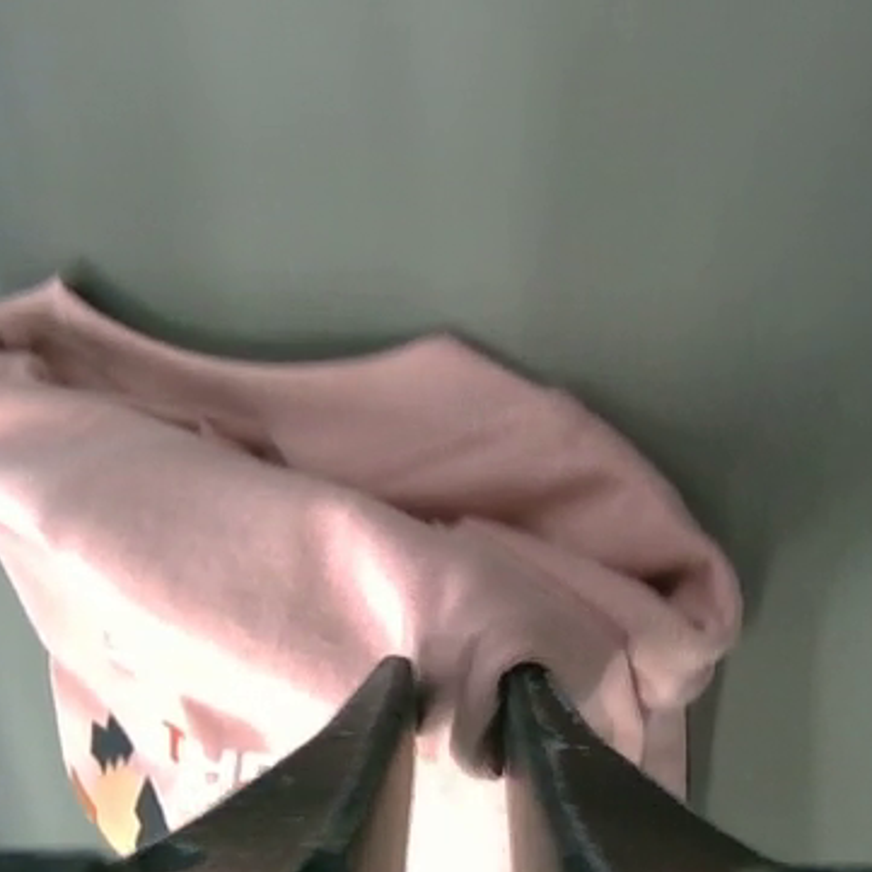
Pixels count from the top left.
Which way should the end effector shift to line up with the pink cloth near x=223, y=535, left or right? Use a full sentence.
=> The side of the gripper that the pink cloth near x=223, y=535 is on is the left.
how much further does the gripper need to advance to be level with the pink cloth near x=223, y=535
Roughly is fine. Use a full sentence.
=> Ignoring sideways offset, the pink cloth near x=223, y=535 is ahead of the fingertips along the gripper's axis by 2in.
